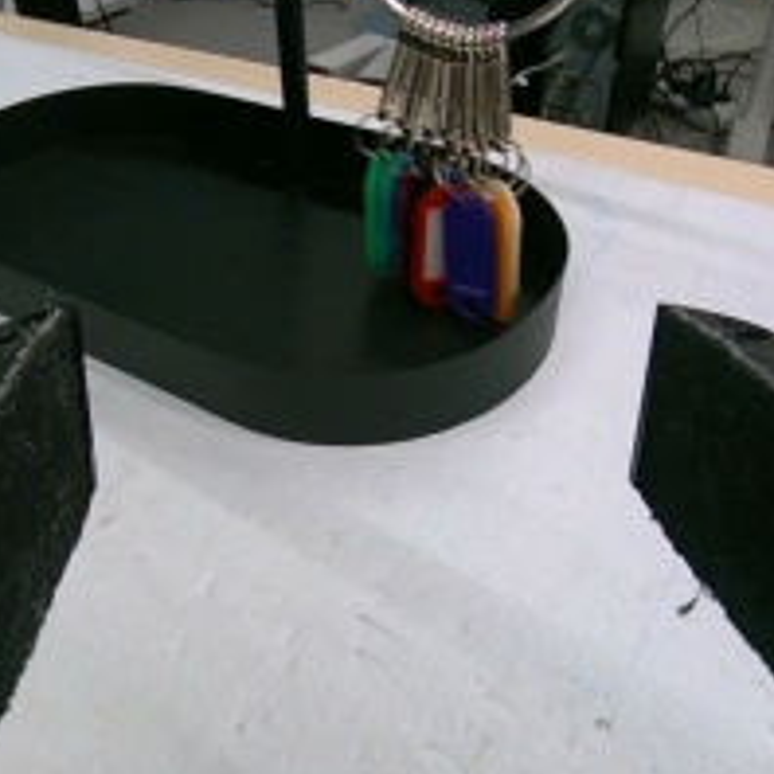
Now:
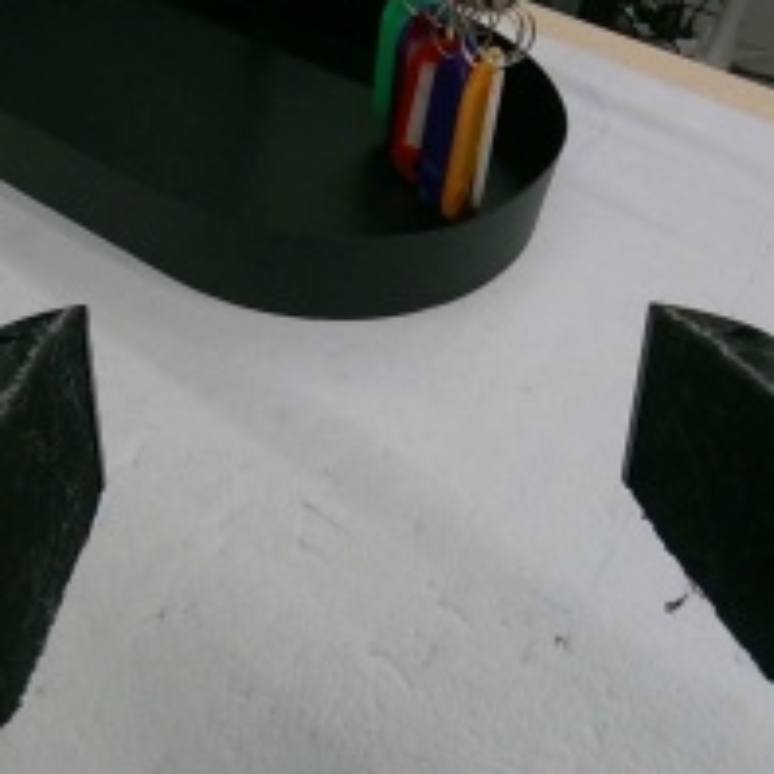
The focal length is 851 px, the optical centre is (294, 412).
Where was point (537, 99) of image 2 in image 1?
[541, 222]
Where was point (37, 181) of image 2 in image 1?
[109, 350]
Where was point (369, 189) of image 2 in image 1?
[399, 320]
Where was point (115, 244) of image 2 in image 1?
[179, 397]
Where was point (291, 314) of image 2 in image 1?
[336, 443]
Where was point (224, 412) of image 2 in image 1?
[284, 539]
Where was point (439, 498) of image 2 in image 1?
[481, 599]
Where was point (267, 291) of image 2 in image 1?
[313, 426]
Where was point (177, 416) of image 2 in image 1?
[243, 546]
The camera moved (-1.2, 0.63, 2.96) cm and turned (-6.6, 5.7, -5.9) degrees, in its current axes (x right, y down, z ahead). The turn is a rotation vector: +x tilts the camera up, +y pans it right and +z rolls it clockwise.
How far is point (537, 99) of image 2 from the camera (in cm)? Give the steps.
Match in image 1: (541, 222)
Lens distortion: small
Corrected for the turn = (541, 222) rotated by (6.6, -5.7, 5.9) degrees = (481, 145)
Parallax in x = 481 - 537 = -56 px
Pixels from centre = 481 - 294 = 187 px
Depth = (focal length * move right - pixels from centre * move ahead) / parallax = (851 * (-1.2) - 187 * 2.96) / (-56) = (-1021.2 - 553.52) / (-56) = -1574.72 / (-56) = 28.1 cm
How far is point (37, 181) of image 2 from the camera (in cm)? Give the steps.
Match in image 1: (109, 350)
Lens distortion: small
Corrected for the turn = (109, 350) rotated by (6.6, -5.7, 5.9) degrees = (27, 223)
Parallax in y = 223 - 181 = 42 px
Pixels from centre = 223 - 412 = -189 px
Depth = (focal length * move down - pixels from centre * move ahead) / parallax = (851 * 0.63 - (-189) * 2.96) / 42 = (536.13 - (-559.44)) / 42 = 1095.57 / 42 = 26.1 cm
